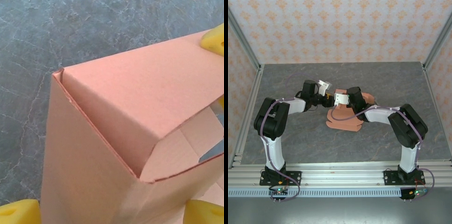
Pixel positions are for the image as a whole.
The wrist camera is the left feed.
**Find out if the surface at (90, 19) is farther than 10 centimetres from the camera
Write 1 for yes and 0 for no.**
1

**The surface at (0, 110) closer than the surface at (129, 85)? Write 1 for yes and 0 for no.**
0

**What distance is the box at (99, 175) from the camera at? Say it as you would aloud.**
Seven centimetres

